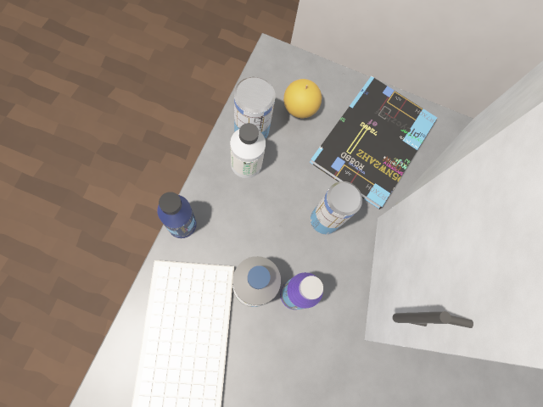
- the can at (336,207)/pixel (309,187) farther from lens: pixel (309,187)
- less depth (pixel (328,53) vs pixel (173,222)): pixel (173,222)
- pixel (533,343) vs the bottle at (302,292) farther: the bottle at (302,292)
- pixel (165,320) depth estimate: 59.0cm
